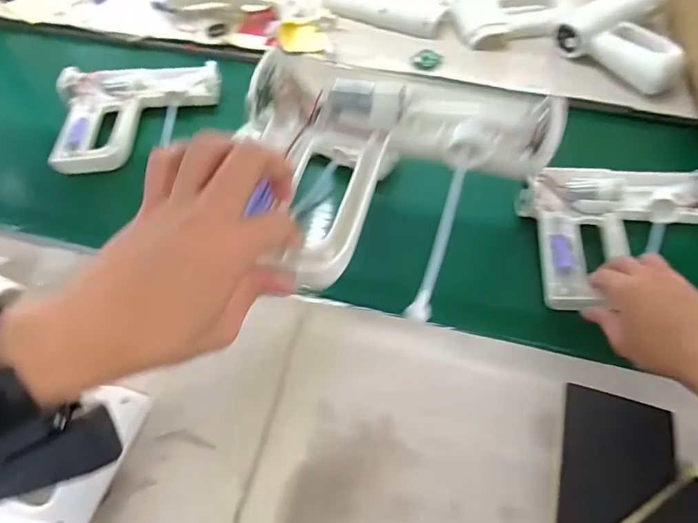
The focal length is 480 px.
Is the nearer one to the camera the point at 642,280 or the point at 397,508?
the point at 397,508

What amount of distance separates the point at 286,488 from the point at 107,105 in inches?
22.18

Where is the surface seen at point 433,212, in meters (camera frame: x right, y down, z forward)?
(0.103, -0.061, 0.607)

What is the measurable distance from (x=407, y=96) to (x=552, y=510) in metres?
0.35

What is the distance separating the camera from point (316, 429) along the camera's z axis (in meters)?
0.44

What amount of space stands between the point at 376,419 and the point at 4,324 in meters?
0.31

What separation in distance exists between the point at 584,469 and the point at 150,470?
1.234ft

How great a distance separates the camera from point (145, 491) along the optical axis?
0.41 m

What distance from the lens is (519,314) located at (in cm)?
54.6

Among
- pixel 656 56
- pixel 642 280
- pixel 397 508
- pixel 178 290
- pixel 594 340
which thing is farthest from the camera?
pixel 656 56

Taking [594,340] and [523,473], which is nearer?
[523,473]

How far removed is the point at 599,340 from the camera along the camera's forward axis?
49.1cm

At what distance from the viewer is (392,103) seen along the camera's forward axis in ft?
1.14

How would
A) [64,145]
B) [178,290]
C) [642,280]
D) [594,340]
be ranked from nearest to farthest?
[178,290]
[642,280]
[594,340]
[64,145]

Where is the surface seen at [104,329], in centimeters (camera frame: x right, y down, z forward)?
(-10.9, 3.0, 21.0)

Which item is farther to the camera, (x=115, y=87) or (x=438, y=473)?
(x=115, y=87)

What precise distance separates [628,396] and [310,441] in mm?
293

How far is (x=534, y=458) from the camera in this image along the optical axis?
427mm

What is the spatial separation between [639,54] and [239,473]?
0.74 metres

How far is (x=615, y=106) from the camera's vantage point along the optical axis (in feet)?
2.31

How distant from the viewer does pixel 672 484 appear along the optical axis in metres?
0.41

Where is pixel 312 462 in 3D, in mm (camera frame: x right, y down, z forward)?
(-33, 178, 426)

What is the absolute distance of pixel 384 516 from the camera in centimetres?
40.1
